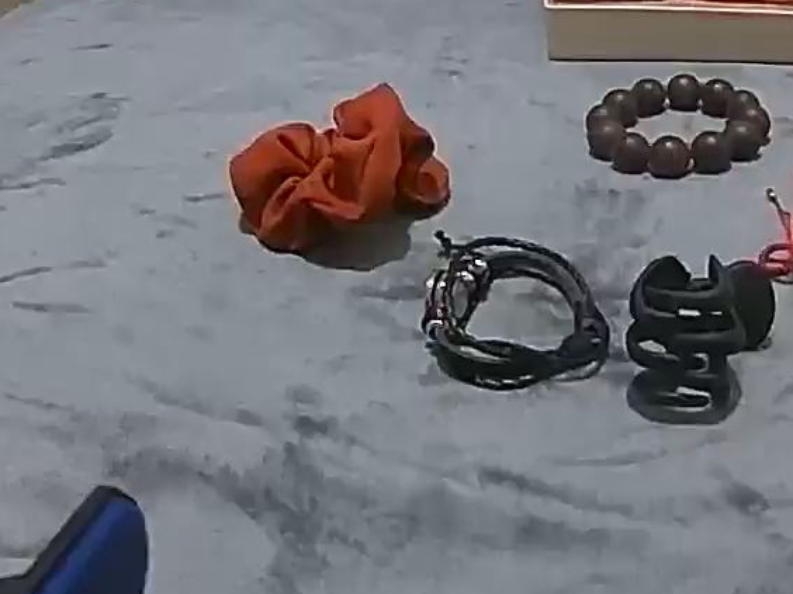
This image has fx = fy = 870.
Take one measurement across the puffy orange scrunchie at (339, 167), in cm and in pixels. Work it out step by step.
True size ≈ 9.0 cm
Edges: (237, 217), (431, 139)
Size in the image = sqrt((431 - 237)^2 + (217 - 139)^2) = 209 px
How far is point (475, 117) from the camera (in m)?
0.46
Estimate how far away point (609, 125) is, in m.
0.42
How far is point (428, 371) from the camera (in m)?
0.29
